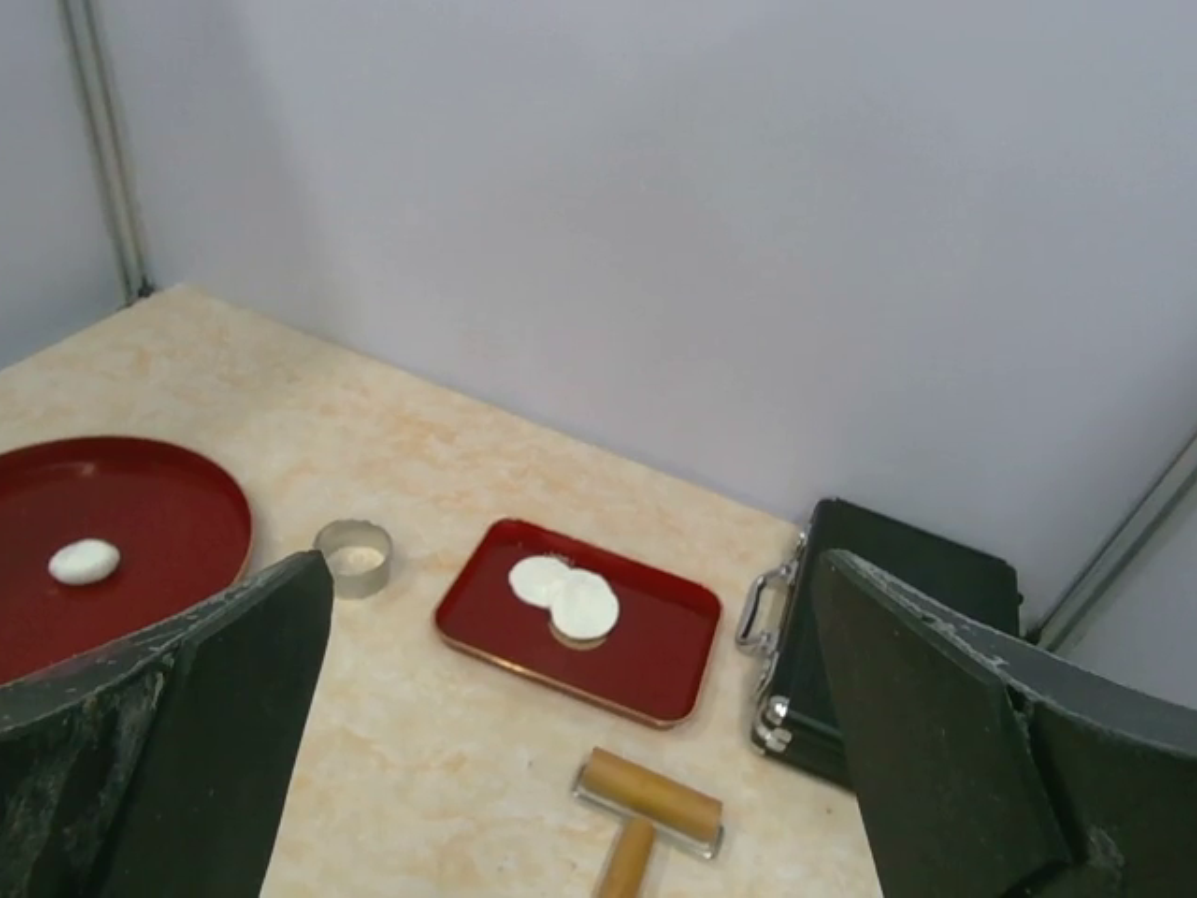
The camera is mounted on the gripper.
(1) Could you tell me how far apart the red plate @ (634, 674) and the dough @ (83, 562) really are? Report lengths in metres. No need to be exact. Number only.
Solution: 0.48
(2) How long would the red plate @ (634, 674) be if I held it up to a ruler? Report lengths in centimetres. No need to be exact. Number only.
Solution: 24
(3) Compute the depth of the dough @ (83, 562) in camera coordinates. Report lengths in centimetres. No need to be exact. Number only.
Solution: 68
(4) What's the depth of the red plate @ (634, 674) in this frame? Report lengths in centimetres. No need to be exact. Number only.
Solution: 71
